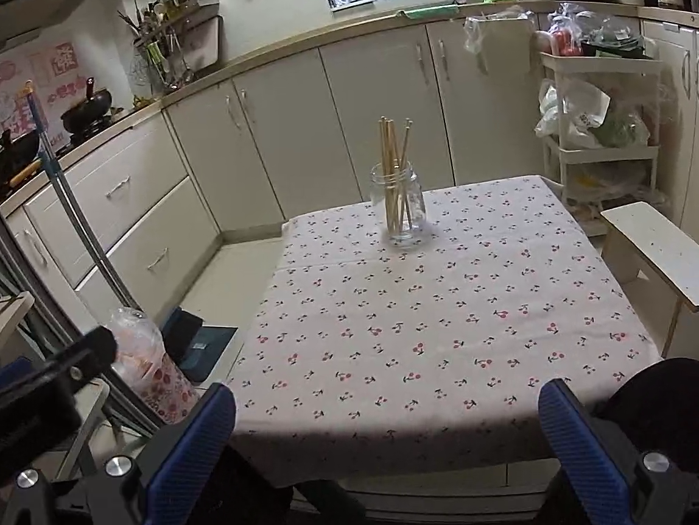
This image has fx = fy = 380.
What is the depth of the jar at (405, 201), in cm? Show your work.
True span: about 8.1 cm
Edges: (373, 207), (423, 198)
Apparent span = sqrt((423 - 373)^2 + (207 - 198)^2) = 51 px
Depth = focal length * true span / apparent span = 380 * 8.1 / 51 = 60.4 cm
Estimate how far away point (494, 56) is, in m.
0.94
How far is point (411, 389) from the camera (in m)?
0.39
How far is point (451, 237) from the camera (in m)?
0.60
